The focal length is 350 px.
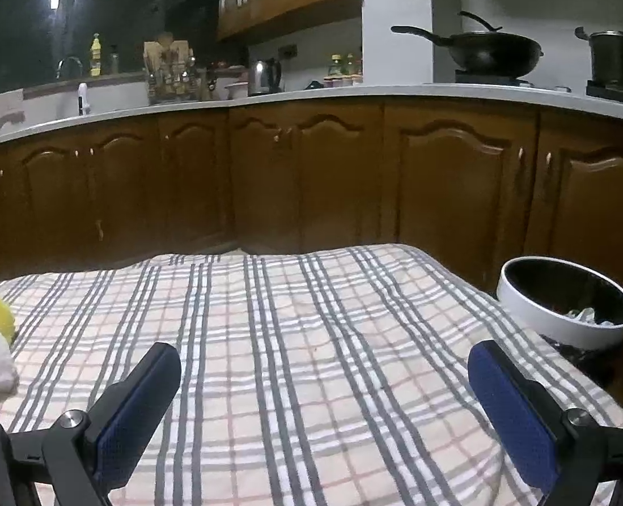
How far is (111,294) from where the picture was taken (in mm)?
427

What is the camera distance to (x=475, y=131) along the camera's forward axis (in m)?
0.76

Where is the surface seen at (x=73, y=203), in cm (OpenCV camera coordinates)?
(-93.0, -18.3, 114.0)

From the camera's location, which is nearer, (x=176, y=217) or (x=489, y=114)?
(x=489, y=114)

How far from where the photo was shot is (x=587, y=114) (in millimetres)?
529

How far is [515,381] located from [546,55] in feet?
4.98

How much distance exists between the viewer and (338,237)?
4.099 ft

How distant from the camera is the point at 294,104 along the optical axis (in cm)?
124.8

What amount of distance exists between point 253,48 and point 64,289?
88.25 inches

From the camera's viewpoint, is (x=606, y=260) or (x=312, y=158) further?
(x=312, y=158)

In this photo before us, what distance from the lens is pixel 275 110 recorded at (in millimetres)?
1346

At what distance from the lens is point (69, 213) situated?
1139 millimetres

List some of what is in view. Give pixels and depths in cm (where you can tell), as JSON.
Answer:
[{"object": "table", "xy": [320, 423], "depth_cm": 24.2}, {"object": "pot", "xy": [620, 63]}, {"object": "wok", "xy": [490, 49], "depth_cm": 84.7}]

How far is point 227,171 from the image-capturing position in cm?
154.9

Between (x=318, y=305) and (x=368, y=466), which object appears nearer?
(x=368, y=466)

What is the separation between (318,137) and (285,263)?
0.80 m

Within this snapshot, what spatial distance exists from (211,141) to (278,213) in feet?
1.44

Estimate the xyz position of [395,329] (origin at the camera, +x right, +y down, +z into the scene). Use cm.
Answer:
(8.7, 8.1, 35.8)
